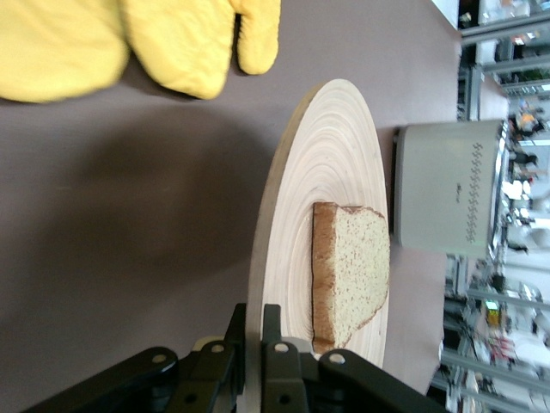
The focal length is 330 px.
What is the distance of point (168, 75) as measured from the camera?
0.681 ft

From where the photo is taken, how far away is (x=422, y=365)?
1035 mm

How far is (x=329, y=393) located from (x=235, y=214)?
0.673ft

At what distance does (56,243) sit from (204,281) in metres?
0.117

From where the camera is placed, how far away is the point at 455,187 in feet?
1.826

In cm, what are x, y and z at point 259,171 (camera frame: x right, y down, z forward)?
(-1.8, -3.7, 32.0)

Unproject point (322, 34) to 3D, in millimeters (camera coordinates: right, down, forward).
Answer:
(54, -209, 394)

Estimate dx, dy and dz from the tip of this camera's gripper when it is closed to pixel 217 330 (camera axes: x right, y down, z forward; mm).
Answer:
(-42, 43, 126)

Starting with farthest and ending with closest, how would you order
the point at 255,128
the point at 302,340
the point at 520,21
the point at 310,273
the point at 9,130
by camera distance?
the point at 520,21 → the point at 255,128 → the point at 310,273 → the point at 9,130 → the point at 302,340

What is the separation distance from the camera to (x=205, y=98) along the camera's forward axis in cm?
24.3

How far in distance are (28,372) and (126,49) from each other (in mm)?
187

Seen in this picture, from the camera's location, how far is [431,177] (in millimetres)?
580

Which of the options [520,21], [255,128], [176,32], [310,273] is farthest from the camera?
[520,21]

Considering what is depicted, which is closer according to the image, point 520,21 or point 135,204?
point 135,204

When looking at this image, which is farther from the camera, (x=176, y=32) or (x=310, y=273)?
(x=310, y=273)

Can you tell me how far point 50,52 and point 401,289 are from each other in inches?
30.05

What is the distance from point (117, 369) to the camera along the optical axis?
10.4 centimetres

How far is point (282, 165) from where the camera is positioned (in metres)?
0.158

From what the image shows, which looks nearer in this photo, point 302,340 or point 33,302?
point 302,340

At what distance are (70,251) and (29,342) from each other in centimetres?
5.1

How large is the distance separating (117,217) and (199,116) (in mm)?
99

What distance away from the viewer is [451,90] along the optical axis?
106.6cm

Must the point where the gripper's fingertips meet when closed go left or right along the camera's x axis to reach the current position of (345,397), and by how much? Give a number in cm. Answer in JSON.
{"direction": "right", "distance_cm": 3.2}

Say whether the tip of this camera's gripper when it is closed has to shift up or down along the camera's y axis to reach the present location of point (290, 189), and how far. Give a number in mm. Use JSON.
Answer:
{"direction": "up", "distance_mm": 75}

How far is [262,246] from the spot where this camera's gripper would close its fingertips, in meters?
0.051

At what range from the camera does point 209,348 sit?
0.119m

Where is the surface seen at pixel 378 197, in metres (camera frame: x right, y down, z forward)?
(0.105, -0.013, 0.347)
